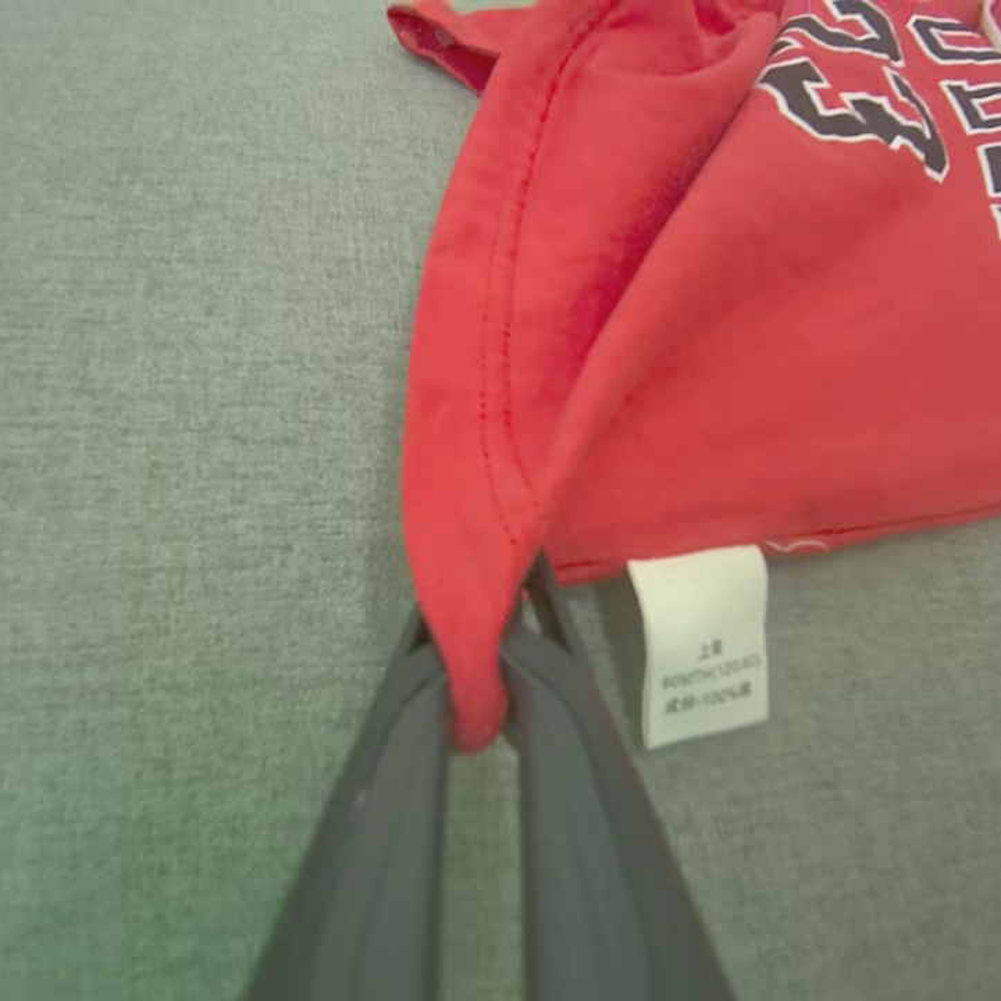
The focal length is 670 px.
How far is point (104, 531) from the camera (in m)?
0.112
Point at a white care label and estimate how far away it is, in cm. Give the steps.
Location: (704, 641)
Opposite edges: (696, 554), (712, 732)
Apparent size = sqrt((712 - 696)^2 + (732 - 554)^2) = 179 px
True size: about 3.3 cm
Depth = focal length * true size / apparent size = 670 * 3.3 / 179 = 12.4 cm
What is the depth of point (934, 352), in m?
0.174
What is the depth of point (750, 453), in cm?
14.6
